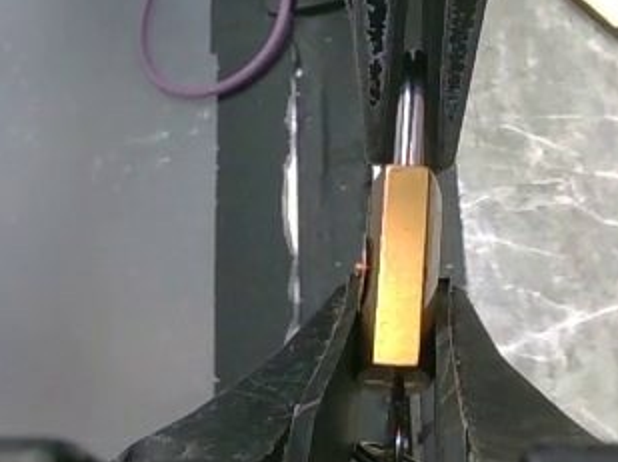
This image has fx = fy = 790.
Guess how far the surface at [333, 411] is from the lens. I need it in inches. Roughly 3.8 in.
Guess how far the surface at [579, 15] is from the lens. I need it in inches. Roughly 18.7 in.
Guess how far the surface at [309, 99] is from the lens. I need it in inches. Roughly 20.6 in.
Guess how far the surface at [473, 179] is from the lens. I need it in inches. Roughly 18.4 in.
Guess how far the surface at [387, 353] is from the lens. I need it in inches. Roughly 4.6 in.
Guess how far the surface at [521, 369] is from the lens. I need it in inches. Roughly 16.6 in.
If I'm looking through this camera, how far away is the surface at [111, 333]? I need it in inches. 20.6 in from the camera.
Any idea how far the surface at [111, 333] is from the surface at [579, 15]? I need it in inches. 14.1 in or so.
